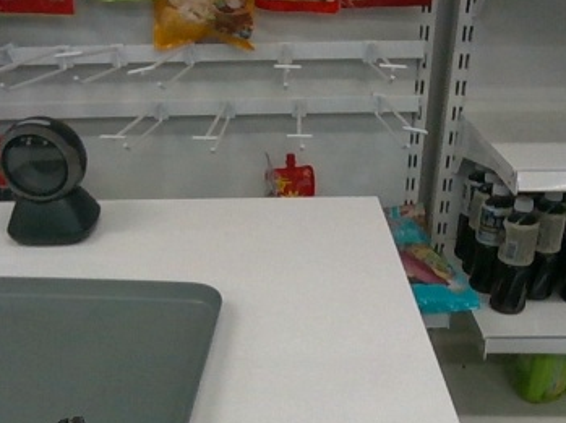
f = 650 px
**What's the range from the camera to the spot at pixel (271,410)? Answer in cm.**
about 46.5 centimeters

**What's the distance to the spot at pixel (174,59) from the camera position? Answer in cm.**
about 119.2 centimeters

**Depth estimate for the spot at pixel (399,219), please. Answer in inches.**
about 49.9 inches

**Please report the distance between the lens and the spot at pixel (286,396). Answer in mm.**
about 481 millimeters

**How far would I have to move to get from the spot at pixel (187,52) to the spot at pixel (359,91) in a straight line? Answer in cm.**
about 32.1 centimeters

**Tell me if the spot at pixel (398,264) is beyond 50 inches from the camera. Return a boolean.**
false

